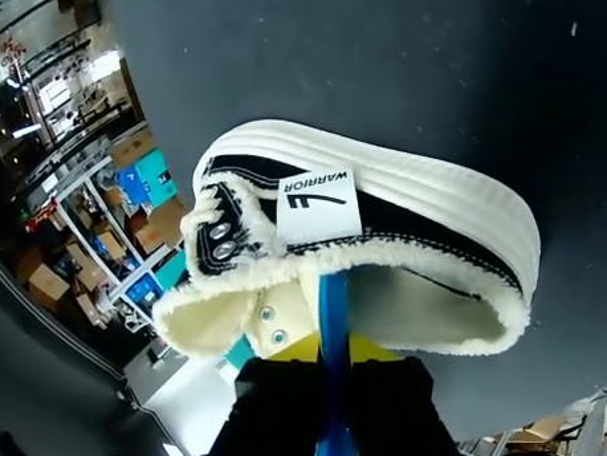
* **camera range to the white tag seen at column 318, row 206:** 11 cm.
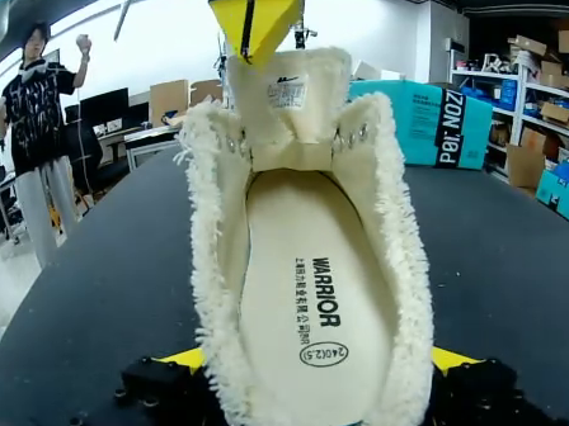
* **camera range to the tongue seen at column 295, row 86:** 14 cm.
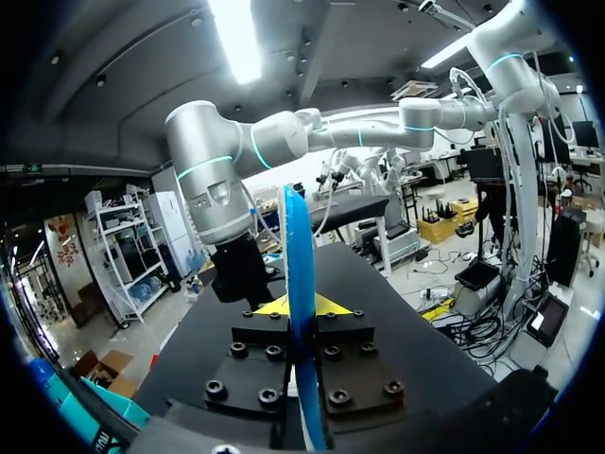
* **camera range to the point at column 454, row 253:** 165 cm.
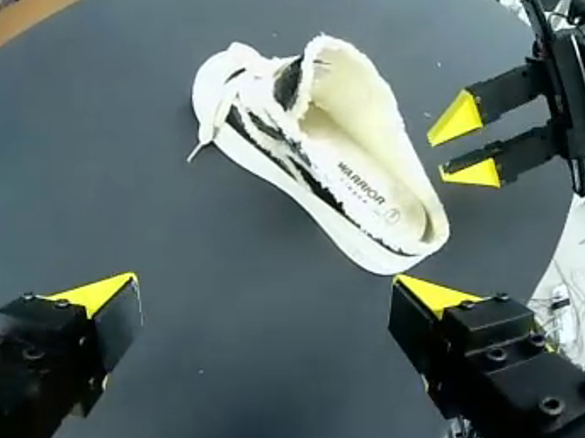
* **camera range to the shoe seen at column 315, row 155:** 22 cm.
